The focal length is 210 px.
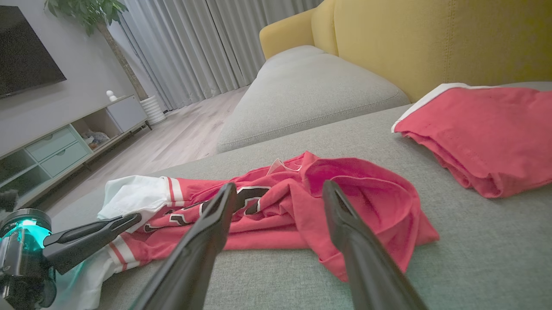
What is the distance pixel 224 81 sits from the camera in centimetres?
342.7

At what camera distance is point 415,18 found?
46.8 centimetres

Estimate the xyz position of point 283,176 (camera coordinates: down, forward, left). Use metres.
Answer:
(0.004, 0.215, -0.007)

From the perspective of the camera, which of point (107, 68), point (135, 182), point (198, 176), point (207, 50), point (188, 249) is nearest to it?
point (188, 249)

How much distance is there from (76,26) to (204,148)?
247.9 cm

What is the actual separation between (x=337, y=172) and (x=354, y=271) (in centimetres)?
10.3

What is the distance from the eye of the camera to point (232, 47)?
124.98 inches

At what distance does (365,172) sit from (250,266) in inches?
4.82

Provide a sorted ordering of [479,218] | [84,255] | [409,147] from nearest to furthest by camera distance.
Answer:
[479,218], [84,255], [409,147]

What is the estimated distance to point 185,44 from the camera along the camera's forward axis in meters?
3.150

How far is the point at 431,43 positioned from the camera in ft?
1.457

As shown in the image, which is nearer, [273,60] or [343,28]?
[343,28]

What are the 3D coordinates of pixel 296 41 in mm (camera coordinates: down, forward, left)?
(-1491, 2392, -221)

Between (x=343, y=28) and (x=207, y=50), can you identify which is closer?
(x=343, y=28)

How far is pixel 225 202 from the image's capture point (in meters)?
0.091

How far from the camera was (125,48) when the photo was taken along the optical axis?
3053mm

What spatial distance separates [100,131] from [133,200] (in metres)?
2.761

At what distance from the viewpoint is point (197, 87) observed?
3478 mm

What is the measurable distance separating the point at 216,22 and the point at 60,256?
3668 mm

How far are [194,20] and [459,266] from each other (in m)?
3.858

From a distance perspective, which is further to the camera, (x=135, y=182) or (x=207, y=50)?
(x=207, y=50)

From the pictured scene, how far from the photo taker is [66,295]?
0.612ft

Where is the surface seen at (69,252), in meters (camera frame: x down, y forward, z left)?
(0.072, 0.185, 0.188)
